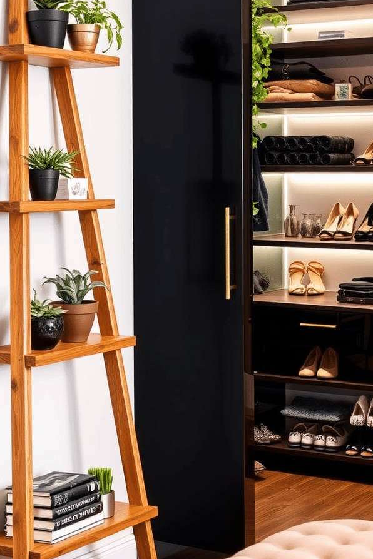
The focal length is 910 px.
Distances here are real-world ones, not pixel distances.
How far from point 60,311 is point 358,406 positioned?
2.19 meters

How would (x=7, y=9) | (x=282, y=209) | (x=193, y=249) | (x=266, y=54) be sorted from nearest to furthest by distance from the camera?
(x=7, y=9) < (x=193, y=249) < (x=266, y=54) < (x=282, y=209)

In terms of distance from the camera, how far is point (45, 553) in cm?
252

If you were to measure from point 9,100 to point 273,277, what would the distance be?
102 inches

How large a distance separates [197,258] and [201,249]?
0.03m

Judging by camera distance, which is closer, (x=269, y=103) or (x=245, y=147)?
(x=245, y=147)

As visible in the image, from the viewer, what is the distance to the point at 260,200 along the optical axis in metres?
4.39

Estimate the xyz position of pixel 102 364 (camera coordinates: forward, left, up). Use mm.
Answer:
(3196, 292, -296)

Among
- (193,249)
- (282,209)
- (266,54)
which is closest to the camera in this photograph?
(193,249)

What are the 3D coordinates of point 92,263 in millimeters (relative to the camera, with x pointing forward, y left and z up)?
(2882, 294, 51)

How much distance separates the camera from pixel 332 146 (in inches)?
178

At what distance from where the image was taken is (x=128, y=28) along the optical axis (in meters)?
3.27

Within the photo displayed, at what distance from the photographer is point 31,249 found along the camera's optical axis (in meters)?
2.87

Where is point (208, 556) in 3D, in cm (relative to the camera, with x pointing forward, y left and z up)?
(322, -8, -97)

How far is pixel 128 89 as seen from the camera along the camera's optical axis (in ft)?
10.8

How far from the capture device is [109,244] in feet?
10.6

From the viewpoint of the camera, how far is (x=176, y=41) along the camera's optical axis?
10.4 feet

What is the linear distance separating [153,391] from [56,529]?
0.81m

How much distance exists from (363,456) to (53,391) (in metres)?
1.91

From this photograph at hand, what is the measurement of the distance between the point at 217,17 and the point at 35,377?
1.36 m

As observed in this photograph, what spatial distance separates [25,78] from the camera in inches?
102

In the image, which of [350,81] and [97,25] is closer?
[97,25]

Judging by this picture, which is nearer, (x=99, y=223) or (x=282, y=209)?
(x=99, y=223)
